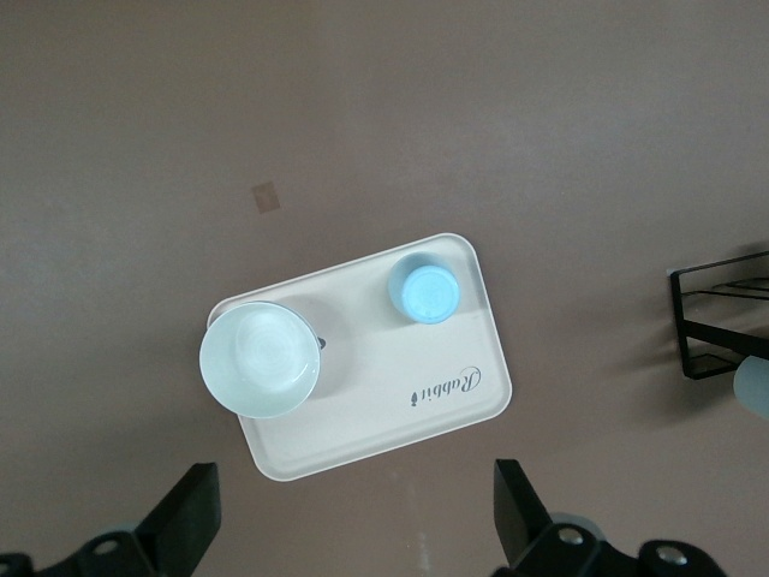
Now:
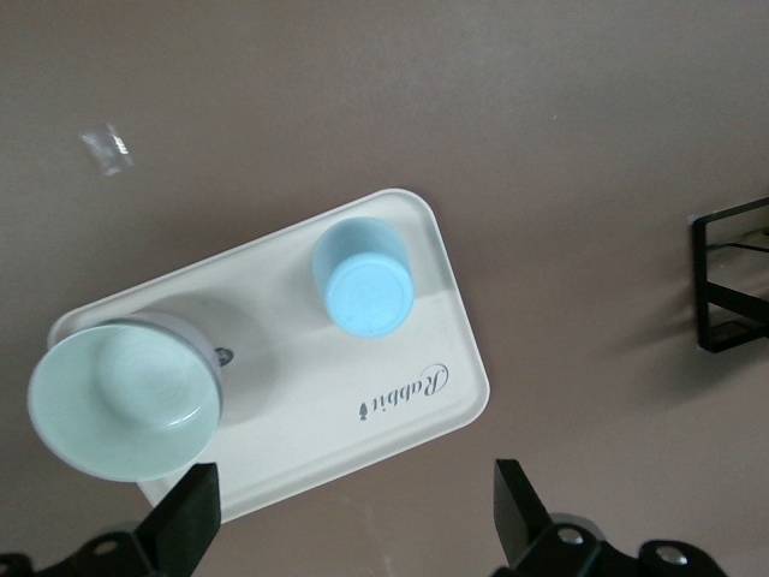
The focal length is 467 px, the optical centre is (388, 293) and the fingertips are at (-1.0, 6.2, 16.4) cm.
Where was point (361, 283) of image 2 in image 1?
[425, 285]
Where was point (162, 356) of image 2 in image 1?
[279, 336]
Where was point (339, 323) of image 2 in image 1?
[408, 314]
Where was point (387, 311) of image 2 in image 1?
[441, 305]
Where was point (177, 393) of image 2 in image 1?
[285, 365]
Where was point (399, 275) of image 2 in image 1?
[451, 281]
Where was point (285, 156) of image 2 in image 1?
[378, 207]
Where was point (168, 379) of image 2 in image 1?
[281, 354]
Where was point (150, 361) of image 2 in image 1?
[271, 339]
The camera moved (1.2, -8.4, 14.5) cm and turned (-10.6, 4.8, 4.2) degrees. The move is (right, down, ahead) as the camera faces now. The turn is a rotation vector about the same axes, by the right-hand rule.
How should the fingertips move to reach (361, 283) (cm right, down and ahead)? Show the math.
In image 1: (425, 285)
Lens distortion: small
Without the rotation = (425, 285) rotated by (10.6, -4.8, -4.2) degrees = (382, 196)
Shift in y = 196 - 283 = -87 px
Pixels from centre = 196 - 293 = -97 px
Depth = (focal length · move down - pixels from centre · move ahead) / shift = (467 · (-8.4) - (-97) · 14.5) / (-87) = (-3922.8 - (-1406.5)) / (-87) = -2516.3 / (-87) = 28.9 cm
Right of the camera = (x - centre x) · depth / focal length = (361 - 388) · 28.9 / 467 = -1.7 cm
Down from the camera = (y - centre y) · depth / focal length = (283 - 293) · 28.9 / 467 = -0.6 cm
From the fingertips = (right, down, depth) - fingertips = (-1.7, -0.6, 28.9) - (-1.0, 6.2, 16.4) = (-0.7, -6.8, 12.5) cm
Between the fingers? no
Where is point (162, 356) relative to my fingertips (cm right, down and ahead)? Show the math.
In image 1: (279, 336)
Lens distortion: small
Without the rotation = (279, 336) rotated by (10.6, -4.8, -4.2) degrees = (237, 259)
Shift in y = 259 - 356 = -97 px
Pixels from centre = 259 - 293 = -34 px
Depth = (focal length · move down - pixels from centre · move ahead) / shift = (467 · (-8.4) - (-34) · 14.5) / (-97) = (-3922.8 - (-493)) / (-97) = -3429.8 / (-97) = 35.4 cm
Right of the camera = (x - centre x) · depth / focal length = (162 - 388) · 35.4 / 467 = -17.1 cm
Down from the camera = (y - centre y) · depth / focal length = (356 - 293) · 35.4 / 467 = 4.8 cm
From the fingertips = (right, down, depth) - fingertips = (-17.1, 4.8, 35.4) - (-1.0, 6.2, 16.4) = (-16.1, -1.4, 19.0) cm
Between the fingers? no
